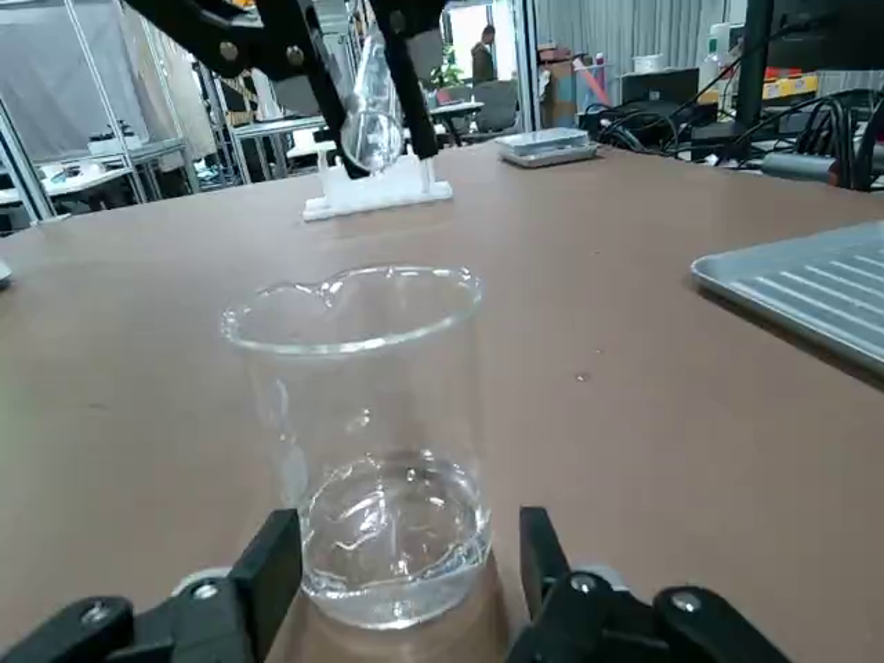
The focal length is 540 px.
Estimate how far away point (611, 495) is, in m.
0.210
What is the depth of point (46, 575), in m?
0.211
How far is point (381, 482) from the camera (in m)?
0.179
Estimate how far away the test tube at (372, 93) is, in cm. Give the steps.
Physical span ≈ 7.0 cm
Edge pixels: (372, 31), (372, 171)
Span in pixels = 171 - 31 = 140 px
Distance from the camera = focal length × physical span / span in pixels = 540 × 7.0 / 140 = 27.0 cm
